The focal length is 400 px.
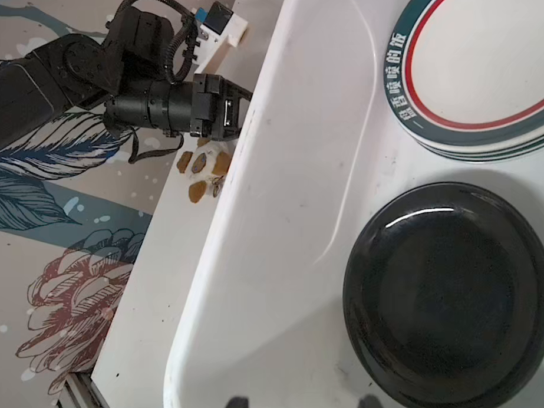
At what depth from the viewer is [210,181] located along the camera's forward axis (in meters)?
0.537

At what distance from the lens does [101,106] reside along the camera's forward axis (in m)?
0.647

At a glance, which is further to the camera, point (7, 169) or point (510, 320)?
point (7, 169)

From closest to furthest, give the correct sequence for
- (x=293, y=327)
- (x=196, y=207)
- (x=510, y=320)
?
(x=510, y=320)
(x=293, y=327)
(x=196, y=207)

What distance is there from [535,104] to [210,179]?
38.1cm

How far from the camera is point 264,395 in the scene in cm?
28.9

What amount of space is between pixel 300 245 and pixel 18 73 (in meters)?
0.302

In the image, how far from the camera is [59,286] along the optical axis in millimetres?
665

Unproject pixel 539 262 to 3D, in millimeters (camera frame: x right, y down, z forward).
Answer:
(166, 33, 234)

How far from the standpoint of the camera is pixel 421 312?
0.963 feet

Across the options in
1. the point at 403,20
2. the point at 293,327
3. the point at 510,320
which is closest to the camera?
the point at 510,320

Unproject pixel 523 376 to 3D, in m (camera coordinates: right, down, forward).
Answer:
(0.147, 0.094, 0.224)

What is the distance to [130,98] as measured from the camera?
0.467 metres

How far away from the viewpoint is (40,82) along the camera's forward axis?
0.395 meters

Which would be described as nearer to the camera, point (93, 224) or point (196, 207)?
point (196, 207)

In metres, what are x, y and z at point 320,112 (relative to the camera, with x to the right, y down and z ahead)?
(0.040, -0.069, 0.317)

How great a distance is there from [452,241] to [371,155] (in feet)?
0.348

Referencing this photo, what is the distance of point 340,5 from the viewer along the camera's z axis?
316mm

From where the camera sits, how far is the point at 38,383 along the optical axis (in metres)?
0.673

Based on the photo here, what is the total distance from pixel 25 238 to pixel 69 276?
89 millimetres

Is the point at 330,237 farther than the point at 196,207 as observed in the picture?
No

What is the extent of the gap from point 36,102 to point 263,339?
11.79 inches

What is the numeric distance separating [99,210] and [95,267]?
91 millimetres
